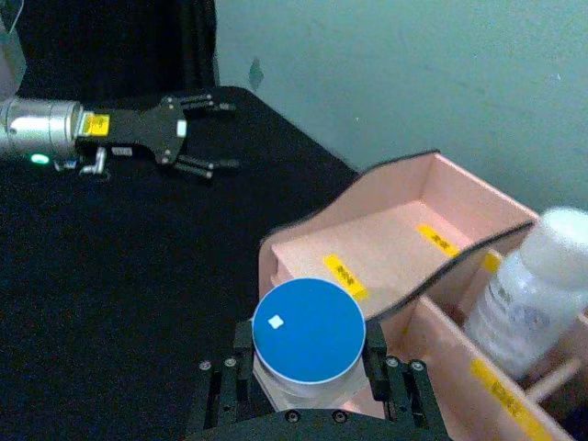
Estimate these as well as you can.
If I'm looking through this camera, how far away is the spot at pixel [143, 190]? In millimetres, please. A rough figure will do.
501
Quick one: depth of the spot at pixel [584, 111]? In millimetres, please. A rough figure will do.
303
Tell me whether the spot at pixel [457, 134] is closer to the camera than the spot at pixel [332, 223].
no
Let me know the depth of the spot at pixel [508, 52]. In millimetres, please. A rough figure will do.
339
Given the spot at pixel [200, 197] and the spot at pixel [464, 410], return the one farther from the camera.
spot at pixel [200, 197]
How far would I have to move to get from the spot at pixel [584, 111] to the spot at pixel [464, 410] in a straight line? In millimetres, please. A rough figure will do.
264
